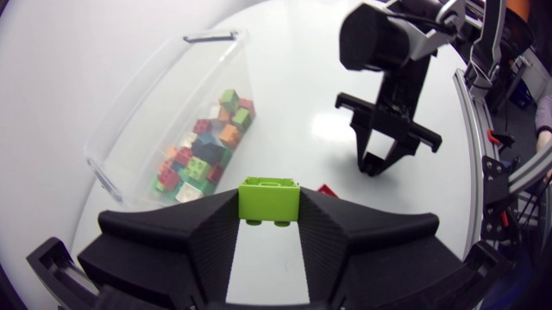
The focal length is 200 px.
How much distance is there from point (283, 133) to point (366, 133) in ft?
0.510

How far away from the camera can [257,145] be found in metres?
0.354

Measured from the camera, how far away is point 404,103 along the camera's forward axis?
0.189 metres

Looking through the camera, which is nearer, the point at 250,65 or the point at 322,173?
the point at 322,173

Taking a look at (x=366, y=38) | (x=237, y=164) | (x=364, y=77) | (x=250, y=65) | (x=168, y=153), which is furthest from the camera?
(x=250, y=65)

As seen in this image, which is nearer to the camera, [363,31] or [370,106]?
[363,31]

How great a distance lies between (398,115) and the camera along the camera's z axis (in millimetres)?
187

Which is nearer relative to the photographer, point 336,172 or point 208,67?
point 336,172

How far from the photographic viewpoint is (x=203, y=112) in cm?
23.1

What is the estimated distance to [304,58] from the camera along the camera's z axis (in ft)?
1.506

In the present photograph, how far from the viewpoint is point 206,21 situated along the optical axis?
677 millimetres

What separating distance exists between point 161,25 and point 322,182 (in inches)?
26.14

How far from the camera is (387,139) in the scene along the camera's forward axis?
30.5 centimetres

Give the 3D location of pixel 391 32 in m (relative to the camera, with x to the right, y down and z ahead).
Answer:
(0.116, -0.102, 0.136)

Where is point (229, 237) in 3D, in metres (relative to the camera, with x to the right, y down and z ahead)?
(-0.017, 0.044, 0.079)

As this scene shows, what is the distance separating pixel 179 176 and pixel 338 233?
226mm

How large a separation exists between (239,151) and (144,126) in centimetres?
18.5

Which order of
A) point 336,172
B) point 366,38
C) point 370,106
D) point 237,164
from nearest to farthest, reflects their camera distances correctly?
point 366,38 → point 370,106 → point 336,172 → point 237,164

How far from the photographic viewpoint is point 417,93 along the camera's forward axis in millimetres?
179

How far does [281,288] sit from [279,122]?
11.31 inches

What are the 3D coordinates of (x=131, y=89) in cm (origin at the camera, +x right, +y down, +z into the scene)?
(-23.3, -8.8, 26.8)

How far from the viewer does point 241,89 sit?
0.992 ft

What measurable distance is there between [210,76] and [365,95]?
12.27 inches
